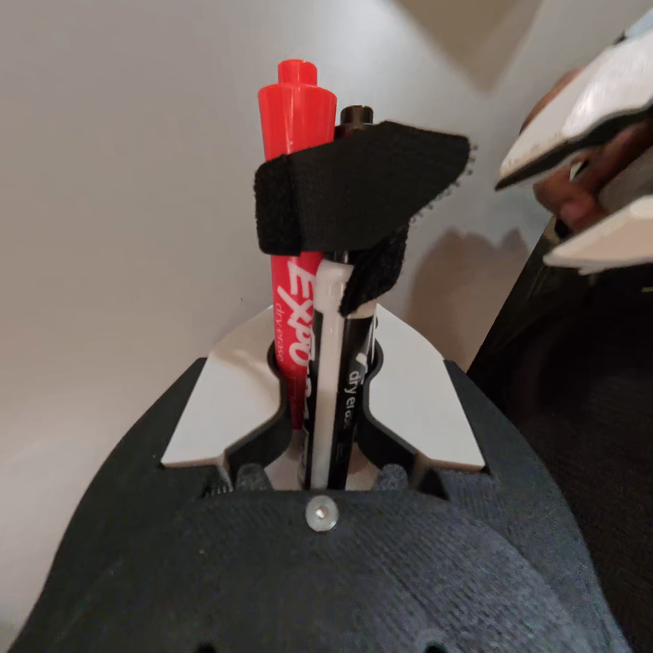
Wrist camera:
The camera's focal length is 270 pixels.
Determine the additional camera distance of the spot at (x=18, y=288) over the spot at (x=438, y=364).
4.6 cm
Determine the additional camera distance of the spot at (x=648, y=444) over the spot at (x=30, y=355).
4.1 cm
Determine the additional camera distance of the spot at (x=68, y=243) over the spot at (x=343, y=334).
6.9 cm
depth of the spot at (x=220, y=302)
16.2 cm
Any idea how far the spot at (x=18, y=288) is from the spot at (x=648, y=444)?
38.1 cm
